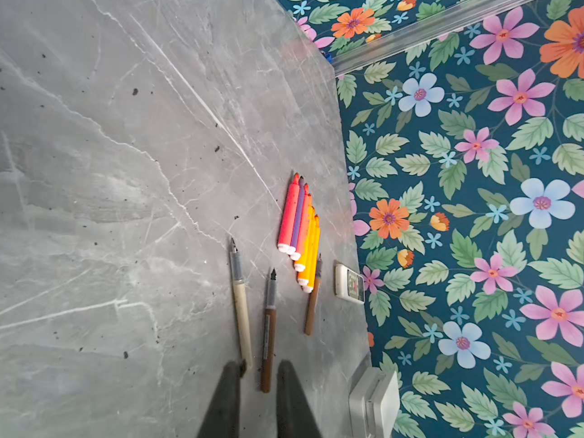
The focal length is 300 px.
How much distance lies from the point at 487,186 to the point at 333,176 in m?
0.31

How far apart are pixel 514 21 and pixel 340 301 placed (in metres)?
0.61

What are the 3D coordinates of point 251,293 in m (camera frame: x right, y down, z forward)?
(-0.047, 0.077, 0.338)

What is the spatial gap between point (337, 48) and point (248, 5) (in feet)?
1.14

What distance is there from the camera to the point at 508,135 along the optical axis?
62.8cm

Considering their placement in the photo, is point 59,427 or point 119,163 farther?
point 119,163

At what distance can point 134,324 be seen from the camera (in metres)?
0.21

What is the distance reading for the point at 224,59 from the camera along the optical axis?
0.34m

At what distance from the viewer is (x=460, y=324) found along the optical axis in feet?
2.24

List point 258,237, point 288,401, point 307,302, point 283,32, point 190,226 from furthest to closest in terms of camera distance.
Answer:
point 283,32, point 307,302, point 258,237, point 190,226, point 288,401

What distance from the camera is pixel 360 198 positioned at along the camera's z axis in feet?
2.52

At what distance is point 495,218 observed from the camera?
2.117 ft

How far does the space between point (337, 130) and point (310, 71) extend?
0.15m

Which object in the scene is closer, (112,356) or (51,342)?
(51,342)

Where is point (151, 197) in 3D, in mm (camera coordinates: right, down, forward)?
(-112, -16, 231)

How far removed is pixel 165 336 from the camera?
23.0cm

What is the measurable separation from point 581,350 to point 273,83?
688mm

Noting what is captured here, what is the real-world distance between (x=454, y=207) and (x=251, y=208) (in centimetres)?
50.6

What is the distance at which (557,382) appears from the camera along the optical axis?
0.61m

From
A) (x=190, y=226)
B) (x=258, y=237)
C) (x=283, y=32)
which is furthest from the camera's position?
(x=283, y=32)

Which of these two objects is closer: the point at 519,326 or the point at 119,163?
the point at 119,163

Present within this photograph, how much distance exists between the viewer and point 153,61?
0.809 feet

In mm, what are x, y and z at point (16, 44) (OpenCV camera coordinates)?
(-160, -95, 158)
